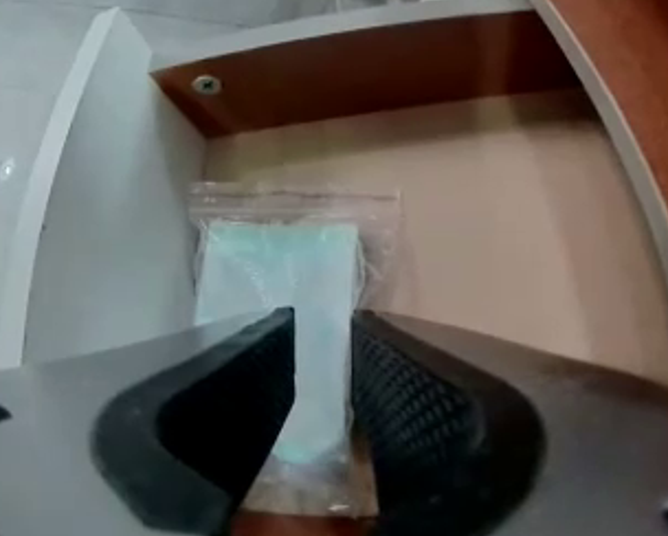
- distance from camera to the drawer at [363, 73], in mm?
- 117 mm
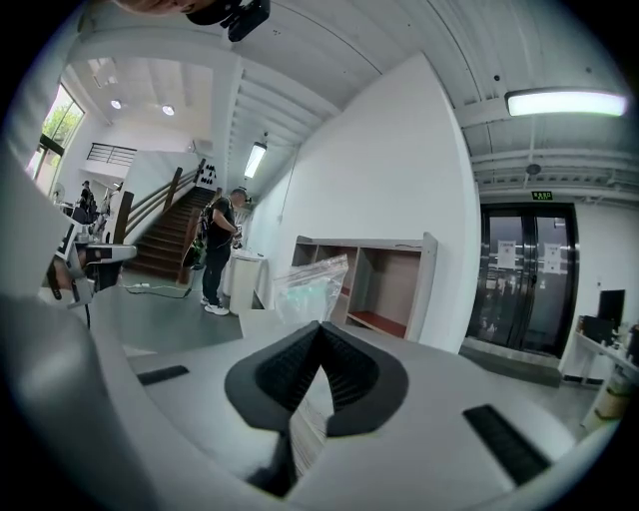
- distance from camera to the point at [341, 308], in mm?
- 783 mm
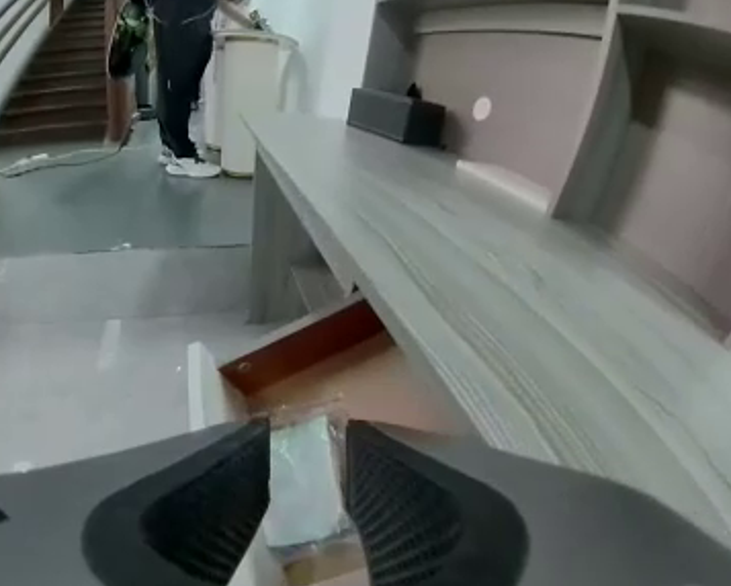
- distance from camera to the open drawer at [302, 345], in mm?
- 268 mm
